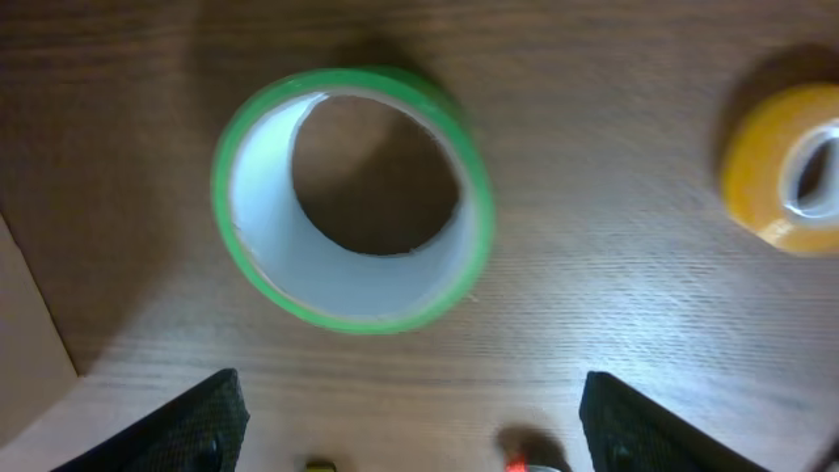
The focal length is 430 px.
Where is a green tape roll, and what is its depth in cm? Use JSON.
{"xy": [359, 294], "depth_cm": 16.6}
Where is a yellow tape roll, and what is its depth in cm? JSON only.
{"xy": [788, 130], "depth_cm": 14.4}
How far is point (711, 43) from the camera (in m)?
0.152
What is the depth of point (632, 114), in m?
0.164
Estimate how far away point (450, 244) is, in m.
0.183
